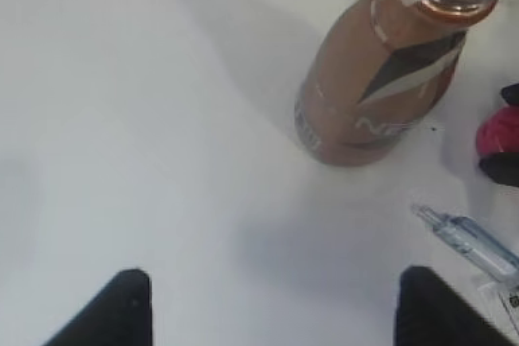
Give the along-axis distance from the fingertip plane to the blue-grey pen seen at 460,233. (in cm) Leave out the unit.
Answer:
19.6
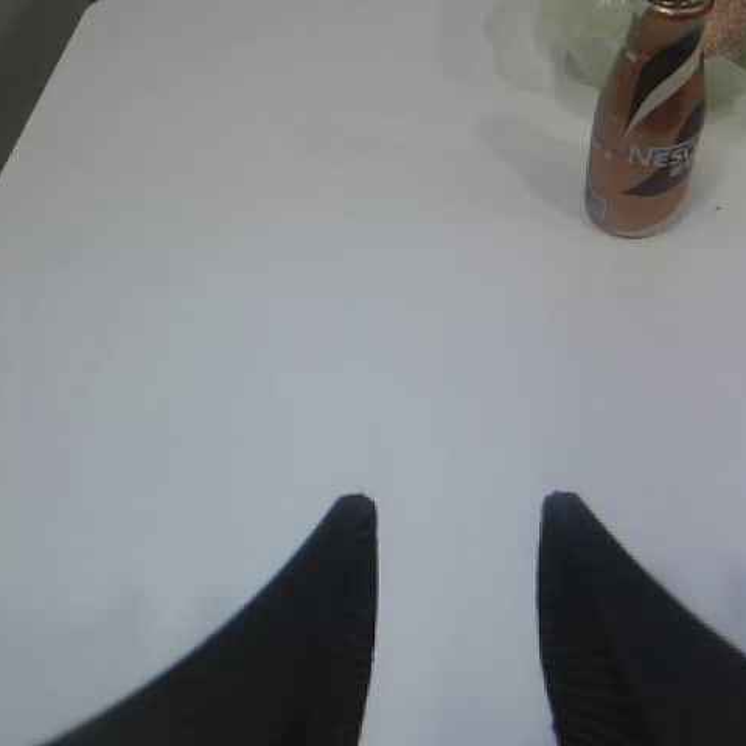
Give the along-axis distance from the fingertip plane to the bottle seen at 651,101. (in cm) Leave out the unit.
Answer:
30.4
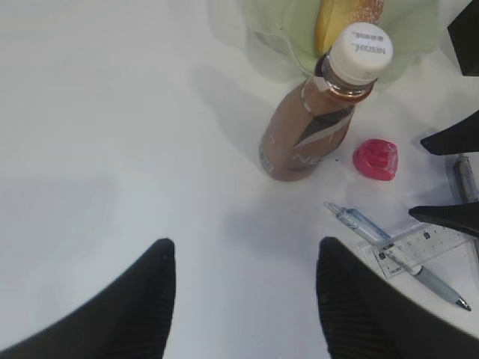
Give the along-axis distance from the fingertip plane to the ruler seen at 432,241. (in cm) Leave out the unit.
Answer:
19.0
